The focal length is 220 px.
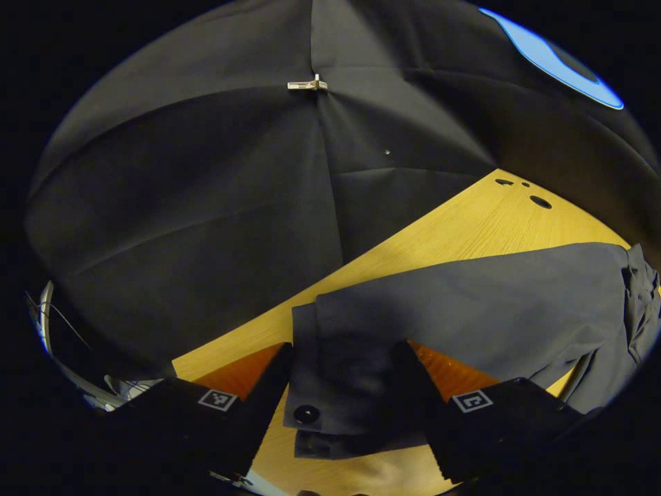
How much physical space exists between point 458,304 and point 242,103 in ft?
1.792

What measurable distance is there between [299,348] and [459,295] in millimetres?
144

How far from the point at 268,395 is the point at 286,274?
0.498 meters

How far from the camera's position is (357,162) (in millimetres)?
506

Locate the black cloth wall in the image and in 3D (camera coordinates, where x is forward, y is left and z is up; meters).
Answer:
(197,207), at (0.415, 0.294, 0.103)

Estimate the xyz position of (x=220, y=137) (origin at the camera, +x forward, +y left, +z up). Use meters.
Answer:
(0.371, 0.238, 0.265)

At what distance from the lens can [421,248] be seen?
23.1 cm

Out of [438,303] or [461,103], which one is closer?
[438,303]

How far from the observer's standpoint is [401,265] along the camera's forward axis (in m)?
0.214

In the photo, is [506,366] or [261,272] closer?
[506,366]

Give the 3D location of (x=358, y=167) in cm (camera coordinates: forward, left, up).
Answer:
(51.3, -6.6, 22.9)

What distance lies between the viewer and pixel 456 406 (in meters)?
0.058

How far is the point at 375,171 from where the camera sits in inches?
20.51

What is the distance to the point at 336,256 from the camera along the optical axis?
623 mm

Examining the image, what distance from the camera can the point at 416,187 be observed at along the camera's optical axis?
532mm

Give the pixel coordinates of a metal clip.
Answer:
[307, 85]

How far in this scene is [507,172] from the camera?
41.4 centimetres

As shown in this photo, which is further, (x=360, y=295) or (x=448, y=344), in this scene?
(x=360, y=295)

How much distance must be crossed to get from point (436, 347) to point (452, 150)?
533 mm
